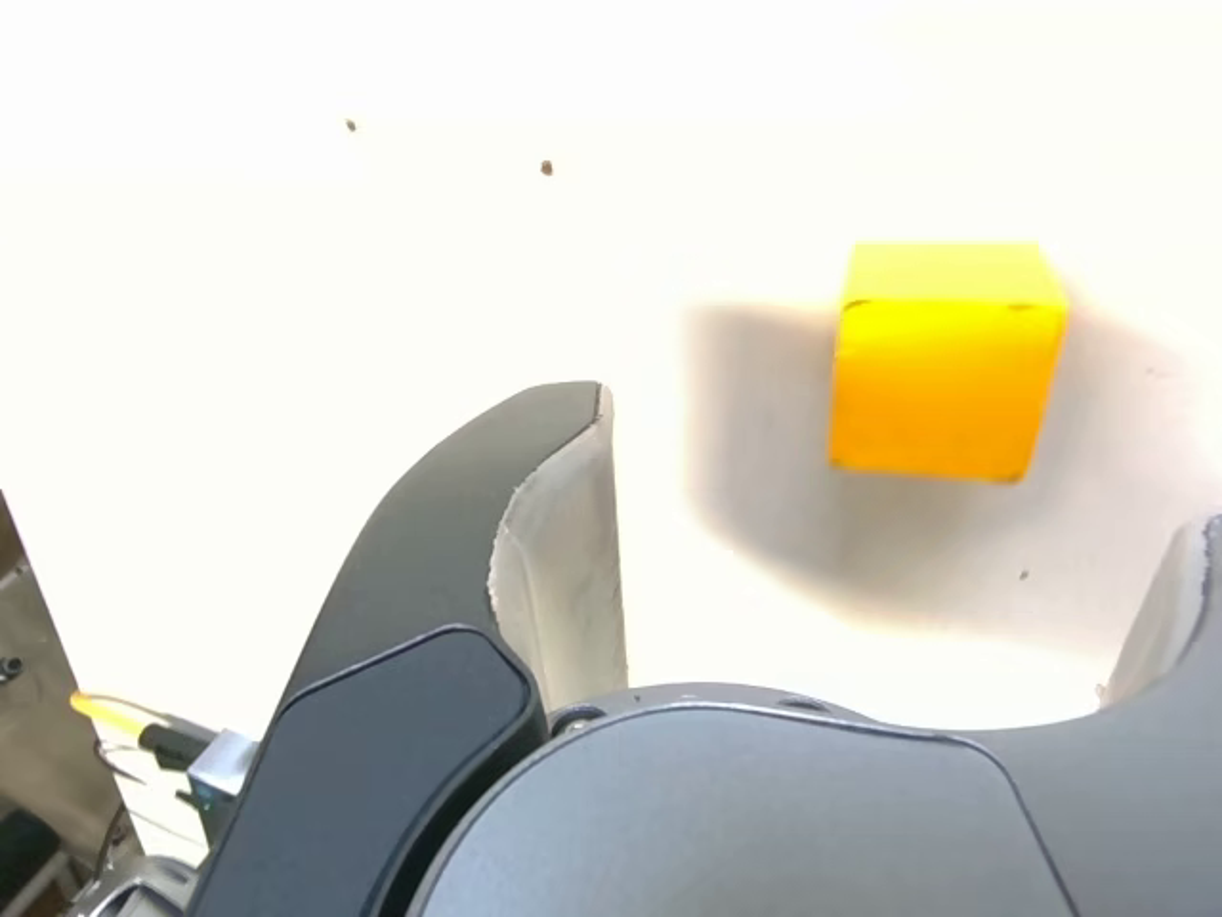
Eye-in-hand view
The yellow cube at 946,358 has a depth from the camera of 0.147 metres.
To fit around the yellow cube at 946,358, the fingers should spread 0.042 metres.
